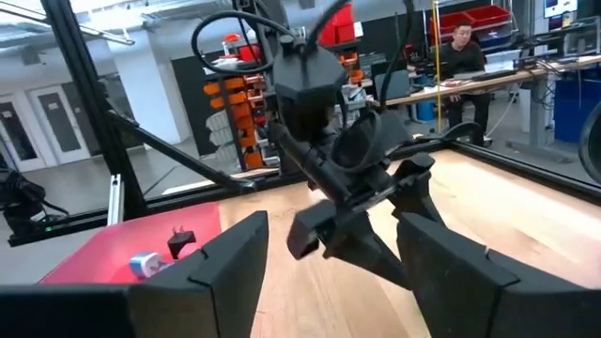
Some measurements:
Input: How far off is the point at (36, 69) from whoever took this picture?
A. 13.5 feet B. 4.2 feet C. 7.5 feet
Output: A. 13.5 feet
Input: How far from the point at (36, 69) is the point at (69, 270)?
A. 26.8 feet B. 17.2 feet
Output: B. 17.2 feet
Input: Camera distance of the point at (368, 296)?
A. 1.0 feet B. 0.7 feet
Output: A. 1.0 feet
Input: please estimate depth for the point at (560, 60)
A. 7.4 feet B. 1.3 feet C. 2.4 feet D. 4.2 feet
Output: A. 7.4 feet
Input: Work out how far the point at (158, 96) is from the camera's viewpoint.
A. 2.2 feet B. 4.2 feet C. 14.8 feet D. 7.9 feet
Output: C. 14.8 feet
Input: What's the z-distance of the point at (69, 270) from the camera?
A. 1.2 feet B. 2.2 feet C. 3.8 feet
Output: A. 1.2 feet
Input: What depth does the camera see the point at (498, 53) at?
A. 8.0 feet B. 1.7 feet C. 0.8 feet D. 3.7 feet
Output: A. 8.0 feet
